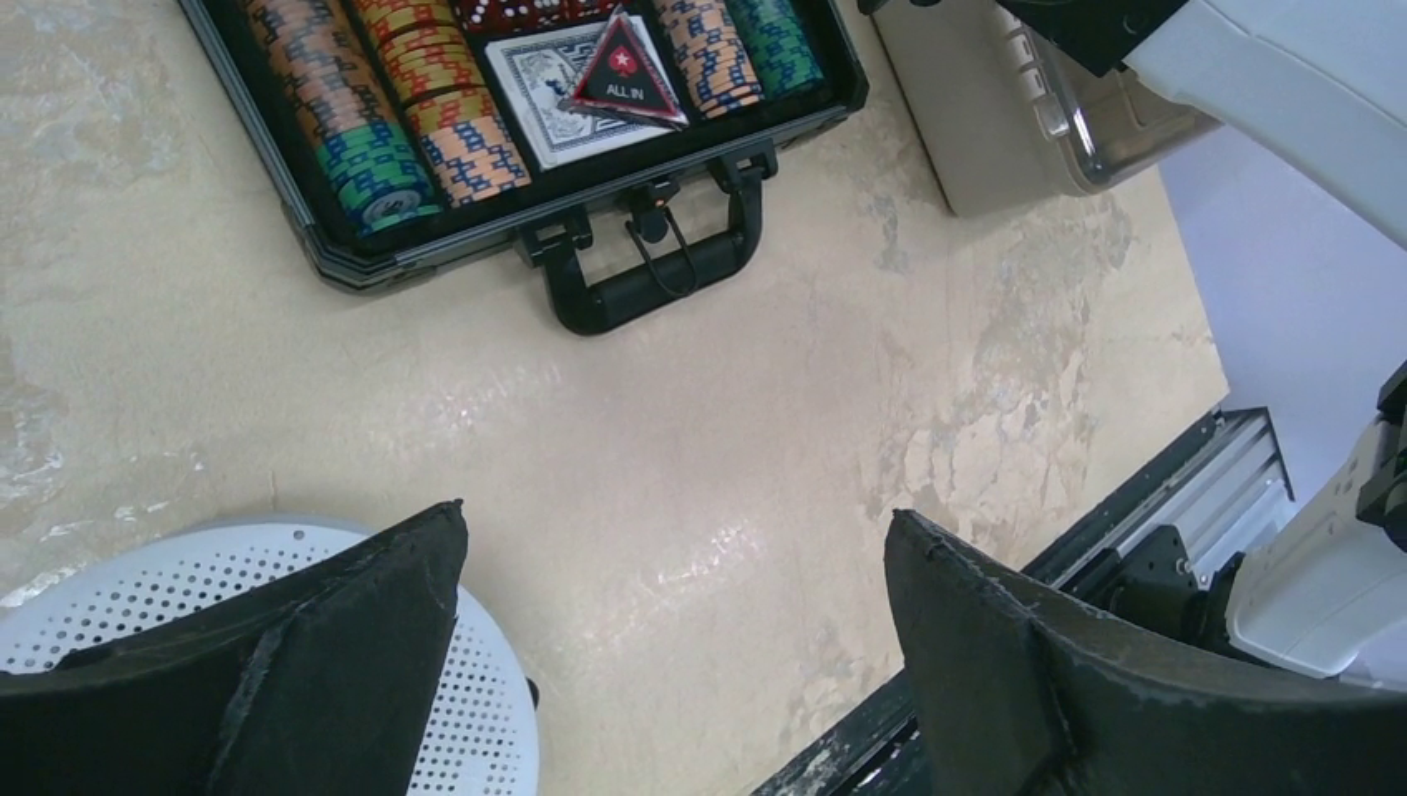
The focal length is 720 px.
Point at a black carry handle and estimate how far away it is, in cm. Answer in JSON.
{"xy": [593, 307], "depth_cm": 36.3}
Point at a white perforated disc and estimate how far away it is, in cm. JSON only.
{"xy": [183, 572], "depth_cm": 23.8}
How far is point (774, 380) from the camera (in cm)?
43.6
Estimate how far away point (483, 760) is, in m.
0.277
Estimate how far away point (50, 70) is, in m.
0.285
